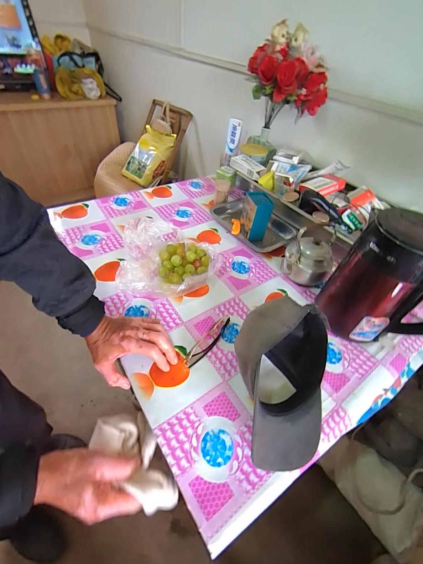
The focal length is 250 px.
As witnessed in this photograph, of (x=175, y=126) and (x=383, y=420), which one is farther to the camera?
(x=175, y=126)

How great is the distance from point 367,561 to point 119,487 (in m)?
1.022

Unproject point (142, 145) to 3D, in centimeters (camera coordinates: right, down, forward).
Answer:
(-44.6, -88.5, 161.5)

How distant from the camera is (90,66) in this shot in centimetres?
198.0

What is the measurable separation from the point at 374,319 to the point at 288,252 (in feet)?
0.815

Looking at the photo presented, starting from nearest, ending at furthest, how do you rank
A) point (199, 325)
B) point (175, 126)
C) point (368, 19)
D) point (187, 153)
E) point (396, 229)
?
point (396, 229) < point (199, 325) < point (368, 19) < point (175, 126) < point (187, 153)

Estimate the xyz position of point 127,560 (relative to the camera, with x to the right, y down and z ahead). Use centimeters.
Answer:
(-27.9, 92.6, 83.0)

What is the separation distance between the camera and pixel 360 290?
50.5 cm

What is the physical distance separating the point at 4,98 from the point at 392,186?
2478 mm

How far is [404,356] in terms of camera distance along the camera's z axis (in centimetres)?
54.4

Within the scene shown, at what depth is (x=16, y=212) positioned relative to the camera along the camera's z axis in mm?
336

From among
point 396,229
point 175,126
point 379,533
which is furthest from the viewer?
point 175,126

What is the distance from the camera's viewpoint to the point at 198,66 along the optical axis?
1.265 metres

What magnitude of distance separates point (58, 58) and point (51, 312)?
241.1cm

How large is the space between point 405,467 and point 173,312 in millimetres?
874

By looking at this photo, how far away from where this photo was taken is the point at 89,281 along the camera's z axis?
445 mm

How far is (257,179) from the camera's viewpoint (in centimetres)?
82.2

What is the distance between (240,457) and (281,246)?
529 millimetres

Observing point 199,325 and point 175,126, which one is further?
point 175,126

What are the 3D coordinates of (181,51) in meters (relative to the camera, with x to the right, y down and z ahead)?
(-0.160, -1.214, 1.316)

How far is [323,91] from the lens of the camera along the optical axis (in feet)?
2.466

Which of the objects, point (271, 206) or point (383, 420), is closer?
point (271, 206)

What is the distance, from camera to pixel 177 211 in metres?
0.845
